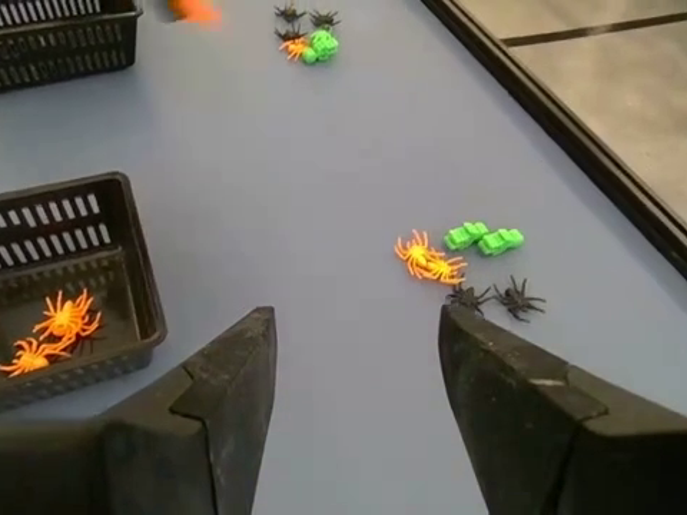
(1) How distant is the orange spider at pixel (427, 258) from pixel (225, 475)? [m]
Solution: 0.268 meters
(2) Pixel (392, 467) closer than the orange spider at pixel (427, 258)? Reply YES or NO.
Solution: YES
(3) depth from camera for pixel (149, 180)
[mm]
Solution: 327 millimeters
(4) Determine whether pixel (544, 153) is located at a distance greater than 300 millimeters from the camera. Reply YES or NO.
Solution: YES
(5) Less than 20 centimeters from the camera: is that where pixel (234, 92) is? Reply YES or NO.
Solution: NO
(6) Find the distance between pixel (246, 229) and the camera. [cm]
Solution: 31.6 centimeters
